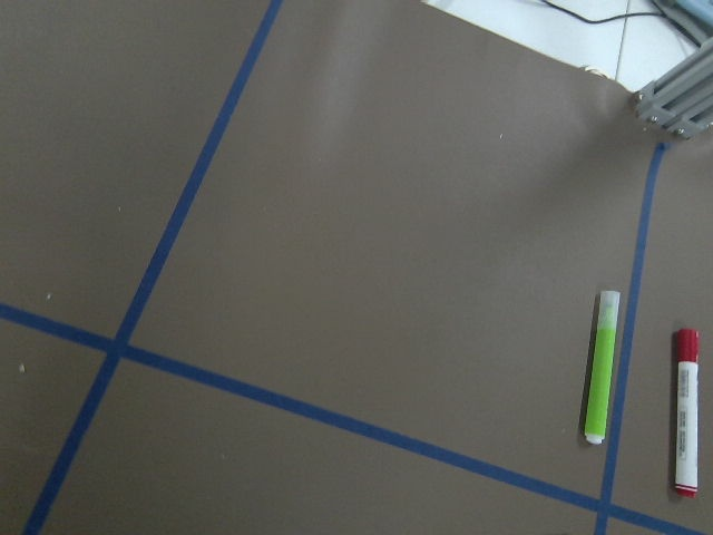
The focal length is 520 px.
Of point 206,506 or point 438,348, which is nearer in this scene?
point 206,506

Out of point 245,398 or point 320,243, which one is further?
point 320,243

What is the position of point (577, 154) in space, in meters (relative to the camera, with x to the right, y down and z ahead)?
(0.214, -0.111, 0.500)

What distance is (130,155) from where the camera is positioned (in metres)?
0.409

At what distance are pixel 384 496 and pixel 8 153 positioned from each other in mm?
385

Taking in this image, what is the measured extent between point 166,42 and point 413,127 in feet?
0.735

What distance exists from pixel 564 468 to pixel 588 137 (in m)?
0.310

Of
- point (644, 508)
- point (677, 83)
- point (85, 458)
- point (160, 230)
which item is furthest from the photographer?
point (677, 83)

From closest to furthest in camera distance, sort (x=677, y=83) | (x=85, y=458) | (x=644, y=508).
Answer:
(x=85, y=458), (x=644, y=508), (x=677, y=83)

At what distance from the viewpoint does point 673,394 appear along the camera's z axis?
46.2 cm

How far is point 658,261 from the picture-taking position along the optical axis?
1.611ft

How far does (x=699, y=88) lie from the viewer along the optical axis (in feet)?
1.537

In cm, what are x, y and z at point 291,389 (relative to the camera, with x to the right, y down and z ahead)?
(-5.0, 9.1, 39.3)

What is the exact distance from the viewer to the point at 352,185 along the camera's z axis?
443 millimetres

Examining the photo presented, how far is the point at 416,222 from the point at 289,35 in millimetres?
204

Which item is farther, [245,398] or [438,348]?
[438,348]

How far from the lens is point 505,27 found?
0.657m

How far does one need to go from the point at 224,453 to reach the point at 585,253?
355 mm

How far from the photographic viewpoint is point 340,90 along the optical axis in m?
0.461

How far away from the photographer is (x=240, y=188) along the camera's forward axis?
421mm

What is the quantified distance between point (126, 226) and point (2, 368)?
12.8 cm

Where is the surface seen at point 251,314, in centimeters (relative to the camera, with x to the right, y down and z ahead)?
(-8.1, 3.5, 40.0)

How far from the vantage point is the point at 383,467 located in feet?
1.291
